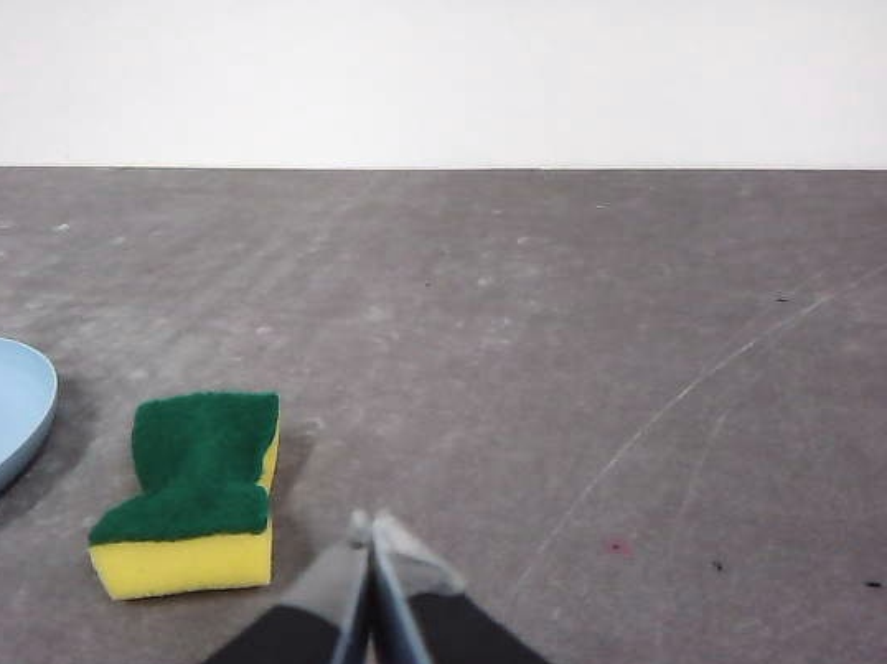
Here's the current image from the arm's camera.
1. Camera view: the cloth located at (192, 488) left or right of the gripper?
left
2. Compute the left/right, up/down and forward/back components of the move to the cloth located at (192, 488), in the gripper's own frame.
left: 72 millimeters; down: 71 millimeters; forward: 148 millimeters
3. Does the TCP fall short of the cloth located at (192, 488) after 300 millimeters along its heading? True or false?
false
